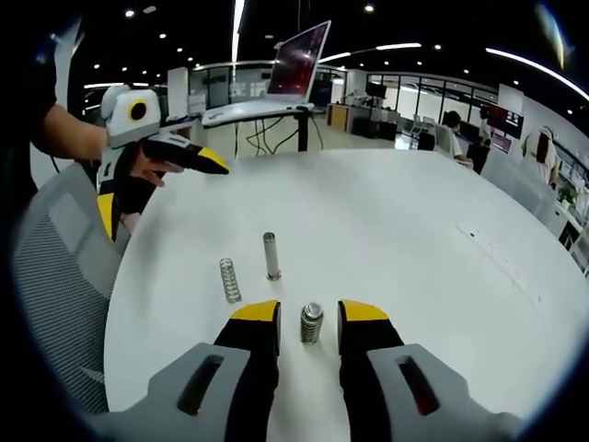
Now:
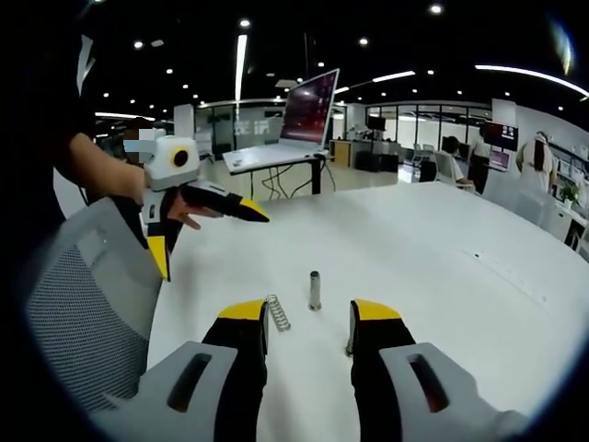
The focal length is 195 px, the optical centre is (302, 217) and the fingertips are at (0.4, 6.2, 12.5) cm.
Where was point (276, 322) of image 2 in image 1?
[226, 291]
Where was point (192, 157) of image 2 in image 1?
[152, 109]
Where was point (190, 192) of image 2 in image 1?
[151, 147]
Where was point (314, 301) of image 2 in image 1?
[272, 269]
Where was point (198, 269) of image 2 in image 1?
[162, 229]
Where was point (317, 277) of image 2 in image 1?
[271, 240]
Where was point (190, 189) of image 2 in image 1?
[151, 143]
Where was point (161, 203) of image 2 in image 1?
[118, 160]
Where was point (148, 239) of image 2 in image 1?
[98, 198]
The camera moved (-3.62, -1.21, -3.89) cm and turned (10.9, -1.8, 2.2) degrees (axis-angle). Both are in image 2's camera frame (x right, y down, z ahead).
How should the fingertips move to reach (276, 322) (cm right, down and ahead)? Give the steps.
Match in image 1: (226, 291)
Lens distortion: too large to triangulate
Depth ≈ 20.6 cm
Right of the camera ≈ -3.0 cm
Down from the camera ≈ 12.5 cm
Offset = (right, down, depth) - fingertips = (-3.0, 12.5, 20.6) - (0.4, 6.2, 12.5) = (-3.4, 6.3, 8.1) cm
Between the fingers? no
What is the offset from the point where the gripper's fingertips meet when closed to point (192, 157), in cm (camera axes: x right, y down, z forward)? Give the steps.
Match in image 1: (152, 109)
Lens distortion: too large to triangulate
Depth ≈ 22.1 cm
Right of the camera ≈ -14.5 cm
Down from the camera ≈ -8.0 cm
Offset = (right, down, depth) - fingertips = (-14.5, -8.0, 22.1) - (0.4, 6.2, 12.5) = (-14.9, -14.2, 9.6) cm
Between the fingers? no
